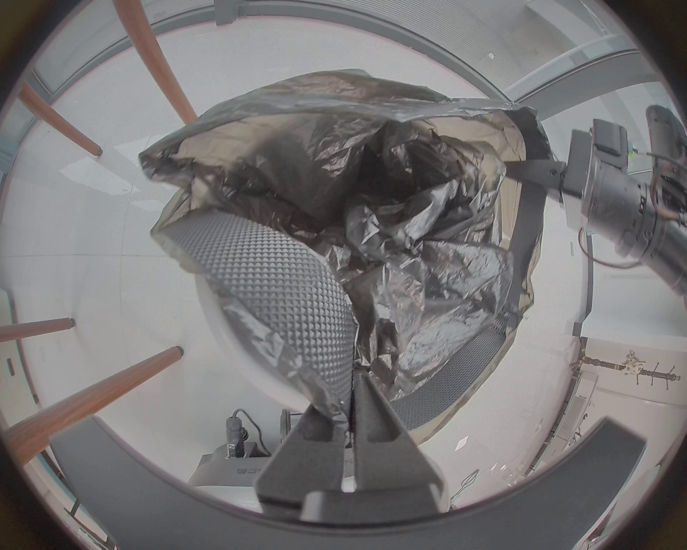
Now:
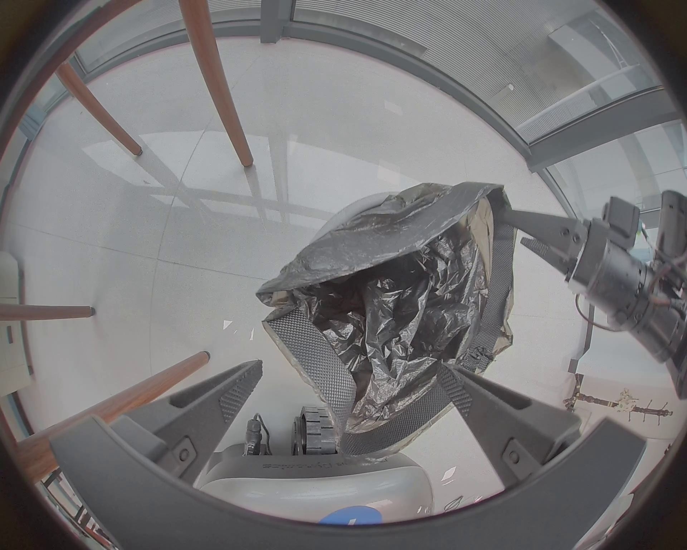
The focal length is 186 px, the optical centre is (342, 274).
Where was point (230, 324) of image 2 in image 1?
[198, 313]
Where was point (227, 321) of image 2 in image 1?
[195, 310]
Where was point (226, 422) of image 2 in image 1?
on the gripper
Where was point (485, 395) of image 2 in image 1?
on the gripper
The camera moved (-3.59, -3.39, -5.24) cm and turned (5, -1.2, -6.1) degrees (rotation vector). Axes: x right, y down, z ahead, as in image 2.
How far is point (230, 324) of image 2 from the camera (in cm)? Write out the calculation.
In image 1: (198, 313)
Lens distortion: too large to triangulate
Depth ≈ 33.4 cm
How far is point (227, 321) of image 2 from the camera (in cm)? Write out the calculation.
In image 1: (195, 310)
Lens distortion: too large to triangulate
Depth ≈ 33.4 cm
